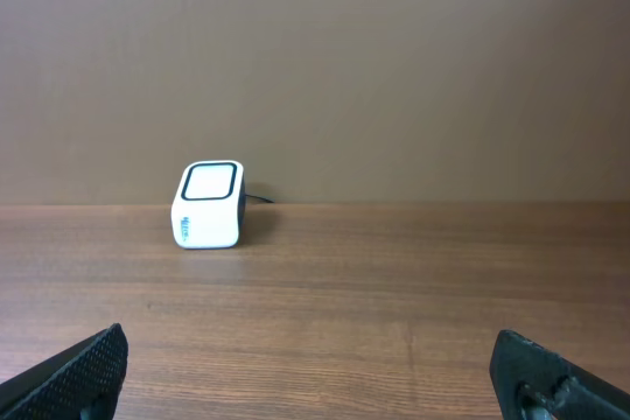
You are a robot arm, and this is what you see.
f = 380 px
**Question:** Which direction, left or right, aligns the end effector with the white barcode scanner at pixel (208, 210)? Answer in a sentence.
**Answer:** With respect to the fingers, the white barcode scanner at pixel (208, 210) is located on the left.

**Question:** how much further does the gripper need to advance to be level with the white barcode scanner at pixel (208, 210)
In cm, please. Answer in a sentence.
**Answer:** Along the tool axis, the white barcode scanner at pixel (208, 210) sits beyond the tool tip by 38.3 cm.

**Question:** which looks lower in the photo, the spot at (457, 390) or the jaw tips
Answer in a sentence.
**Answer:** In the photo, the spot at (457, 390) appears lower than the jaw tips.

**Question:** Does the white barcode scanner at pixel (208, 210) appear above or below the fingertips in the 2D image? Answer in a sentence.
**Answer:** The white barcode scanner at pixel (208, 210) appears above the fingertips in the 2D image.

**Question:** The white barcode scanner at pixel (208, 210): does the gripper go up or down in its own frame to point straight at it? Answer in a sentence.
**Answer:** For pointing at the white barcode scanner at pixel (208, 210), the required vertical shift in the end effector's frame is down.

